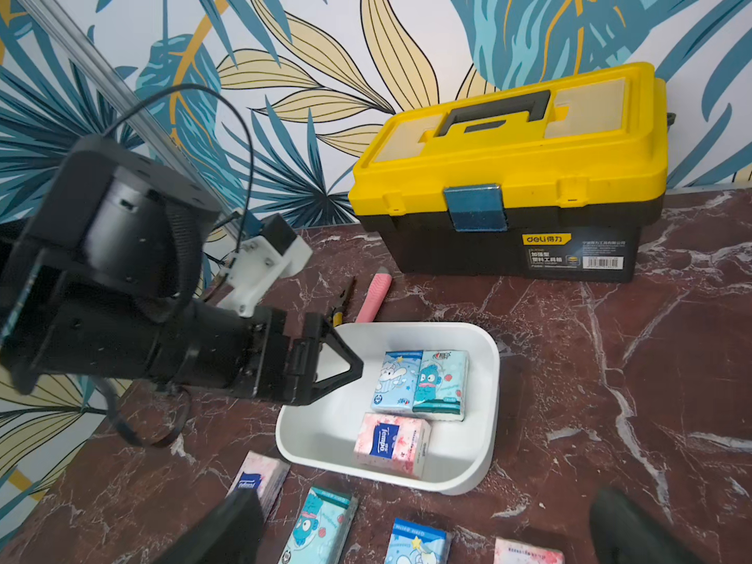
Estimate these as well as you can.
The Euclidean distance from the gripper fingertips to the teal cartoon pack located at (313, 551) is 31 centimeters.
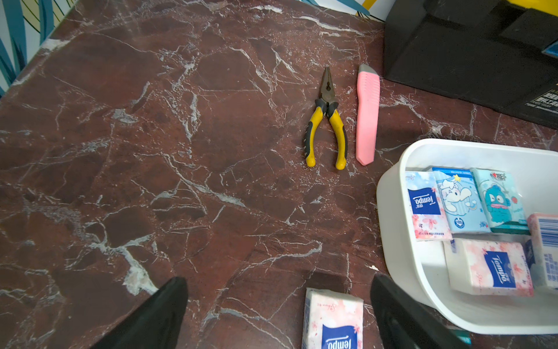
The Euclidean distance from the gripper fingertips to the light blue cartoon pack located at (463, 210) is 25 centimeters.
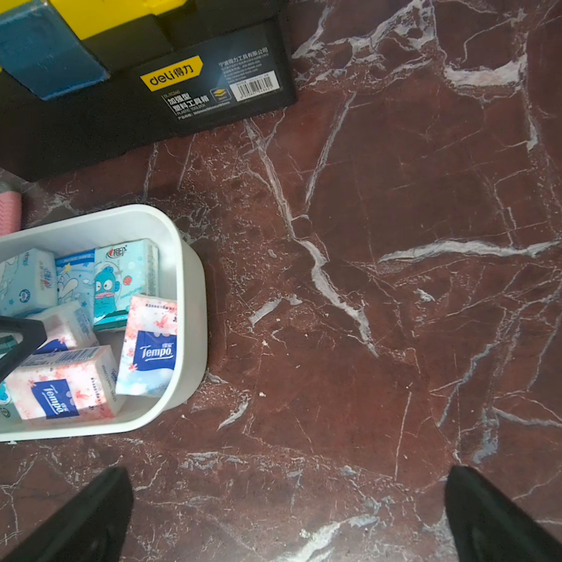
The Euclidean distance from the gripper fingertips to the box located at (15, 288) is 32 centimeters.
